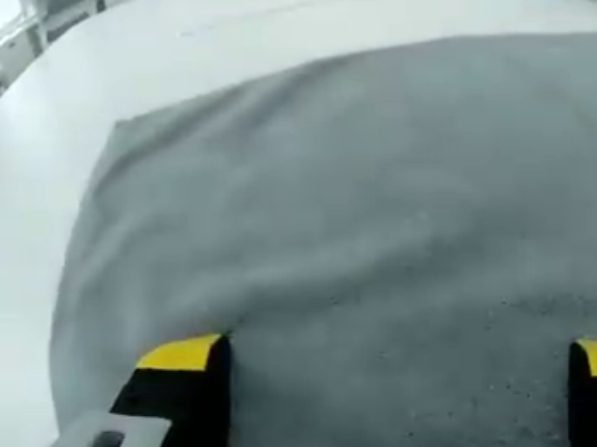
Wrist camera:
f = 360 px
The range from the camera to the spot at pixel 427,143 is 184 millimeters.
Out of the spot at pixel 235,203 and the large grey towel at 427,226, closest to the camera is the large grey towel at 427,226.
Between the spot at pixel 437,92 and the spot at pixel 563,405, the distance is 203 millimeters.
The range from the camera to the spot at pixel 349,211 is 164 millimeters.
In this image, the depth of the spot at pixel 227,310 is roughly 143 millimeters.
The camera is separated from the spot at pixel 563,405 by 86 millimeters.
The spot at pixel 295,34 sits 332 millimeters from the camera.
